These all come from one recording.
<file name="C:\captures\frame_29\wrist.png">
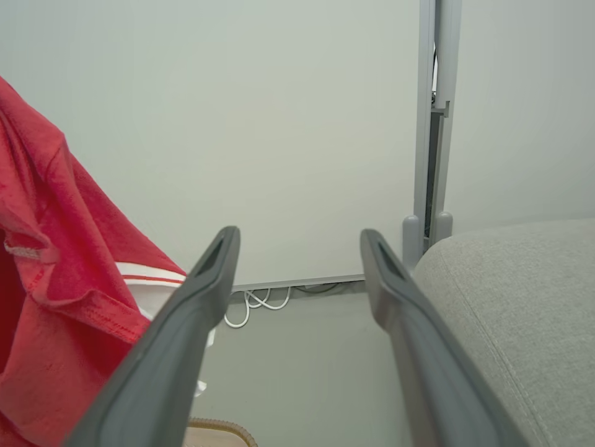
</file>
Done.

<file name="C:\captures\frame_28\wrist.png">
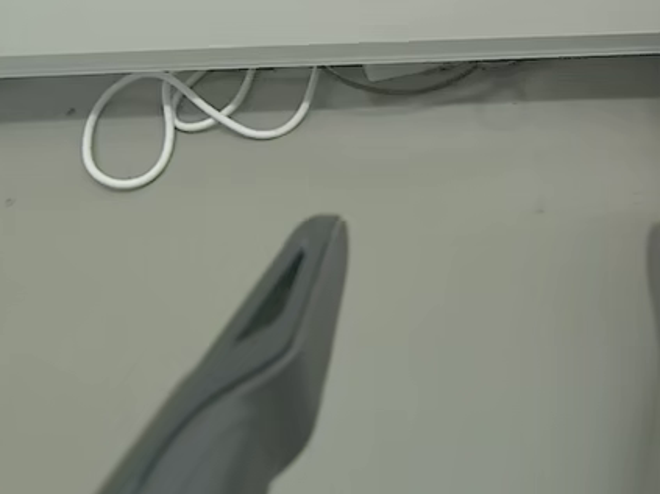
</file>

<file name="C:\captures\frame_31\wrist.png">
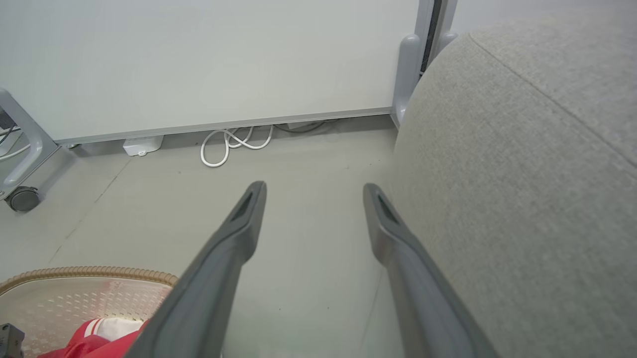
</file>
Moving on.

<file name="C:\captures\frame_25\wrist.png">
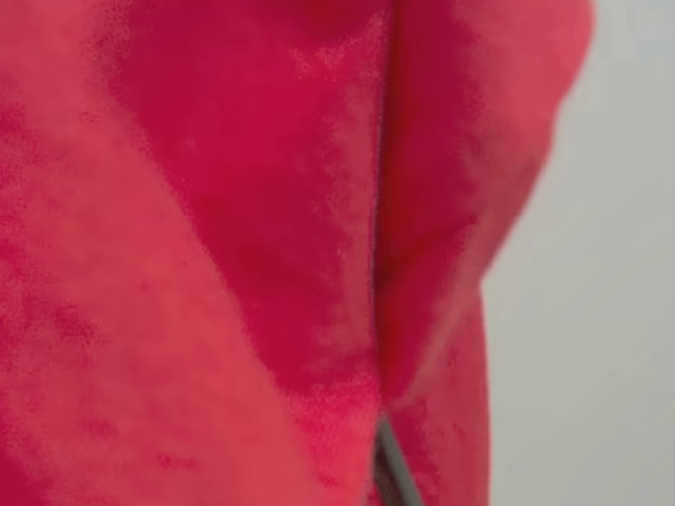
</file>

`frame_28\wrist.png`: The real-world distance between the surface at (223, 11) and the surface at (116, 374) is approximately 28.7 centimeters.
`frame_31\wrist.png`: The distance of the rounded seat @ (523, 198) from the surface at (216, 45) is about 56.1 centimeters.
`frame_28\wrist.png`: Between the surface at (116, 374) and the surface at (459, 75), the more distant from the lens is the surface at (459, 75).
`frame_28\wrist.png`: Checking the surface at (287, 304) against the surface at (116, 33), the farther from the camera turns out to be the surface at (116, 33).
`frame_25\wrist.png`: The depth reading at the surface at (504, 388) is 65.6 centimeters.
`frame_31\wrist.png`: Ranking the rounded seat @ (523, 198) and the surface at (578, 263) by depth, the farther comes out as the rounded seat @ (523, 198).
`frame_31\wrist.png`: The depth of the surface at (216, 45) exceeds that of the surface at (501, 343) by 36.9 centimeters.
